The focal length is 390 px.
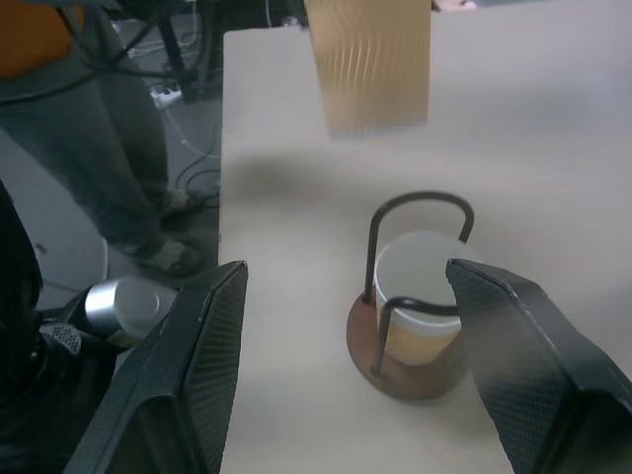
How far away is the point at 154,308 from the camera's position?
0.505 m

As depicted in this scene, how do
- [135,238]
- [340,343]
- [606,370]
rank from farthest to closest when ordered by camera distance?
[135,238] > [340,343] > [606,370]

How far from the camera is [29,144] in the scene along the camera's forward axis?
2.611 ft

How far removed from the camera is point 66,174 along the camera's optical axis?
2.893ft

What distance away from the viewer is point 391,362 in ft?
0.982

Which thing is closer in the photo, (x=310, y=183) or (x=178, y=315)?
(x=178, y=315)

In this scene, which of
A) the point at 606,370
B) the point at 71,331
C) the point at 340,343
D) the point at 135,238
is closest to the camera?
the point at 606,370

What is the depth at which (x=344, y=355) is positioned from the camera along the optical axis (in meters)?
0.313

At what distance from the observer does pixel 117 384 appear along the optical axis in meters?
0.061

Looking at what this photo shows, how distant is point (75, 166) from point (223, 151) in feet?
1.896

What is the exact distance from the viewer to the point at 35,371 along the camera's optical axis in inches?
13.38

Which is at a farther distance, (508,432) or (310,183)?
(310,183)

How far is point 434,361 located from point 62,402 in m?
0.337

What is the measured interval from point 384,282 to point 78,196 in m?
0.947

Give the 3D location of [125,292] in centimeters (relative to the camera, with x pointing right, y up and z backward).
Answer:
(-22.9, -7.0, -48.1)

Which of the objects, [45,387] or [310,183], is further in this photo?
[310,183]

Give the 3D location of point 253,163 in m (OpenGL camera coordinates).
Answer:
(-0.069, 0.088, -0.467)

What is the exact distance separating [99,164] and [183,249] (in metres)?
0.422

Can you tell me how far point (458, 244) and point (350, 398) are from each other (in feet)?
0.458

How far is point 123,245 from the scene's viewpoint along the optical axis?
3.713 feet

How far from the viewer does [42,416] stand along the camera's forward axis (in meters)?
0.340

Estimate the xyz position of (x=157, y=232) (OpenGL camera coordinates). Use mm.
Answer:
(-465, 13, -1179)

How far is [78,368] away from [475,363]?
16.41 inches
